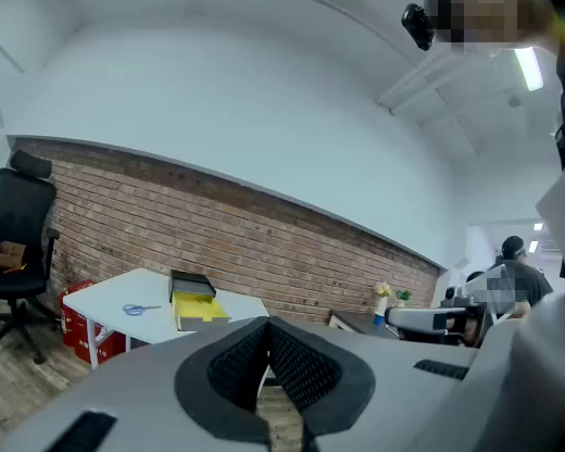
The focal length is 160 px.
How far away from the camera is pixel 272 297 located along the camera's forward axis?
1.047 m

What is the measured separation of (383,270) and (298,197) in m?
1.107

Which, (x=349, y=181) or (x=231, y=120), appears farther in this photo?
(x=349, y=181)

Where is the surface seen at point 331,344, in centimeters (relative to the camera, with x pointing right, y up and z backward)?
(2.3, -5.3, -6.2)

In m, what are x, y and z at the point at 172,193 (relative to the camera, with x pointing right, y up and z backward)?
(-0.680, 0.211, -0.886)

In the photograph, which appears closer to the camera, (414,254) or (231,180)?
(231,180)

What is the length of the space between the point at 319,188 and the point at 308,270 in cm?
56.8

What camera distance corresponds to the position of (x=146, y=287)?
0.590 meters

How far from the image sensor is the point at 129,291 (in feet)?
1.594

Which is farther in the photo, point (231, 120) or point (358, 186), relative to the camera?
point (358, 186)

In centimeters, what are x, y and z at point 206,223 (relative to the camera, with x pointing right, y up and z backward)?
(-46.3, 2.1, -94.6)

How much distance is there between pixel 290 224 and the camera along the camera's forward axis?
1126 mm

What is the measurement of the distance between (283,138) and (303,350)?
3.678ft

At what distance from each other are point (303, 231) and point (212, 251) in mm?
628

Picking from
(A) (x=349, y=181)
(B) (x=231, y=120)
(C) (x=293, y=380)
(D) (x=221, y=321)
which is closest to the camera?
(C) (x=293, y=380)

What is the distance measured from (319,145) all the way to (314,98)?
427mm

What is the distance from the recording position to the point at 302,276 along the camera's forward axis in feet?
3.709

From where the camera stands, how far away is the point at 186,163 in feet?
2.678

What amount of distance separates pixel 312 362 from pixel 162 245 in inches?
42.58

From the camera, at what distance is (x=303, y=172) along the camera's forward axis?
1030 millimetres

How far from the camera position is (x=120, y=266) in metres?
0.731

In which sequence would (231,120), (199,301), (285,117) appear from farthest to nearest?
(285,117) > (231,120) > (199,301)

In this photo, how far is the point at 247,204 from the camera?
1038 mm
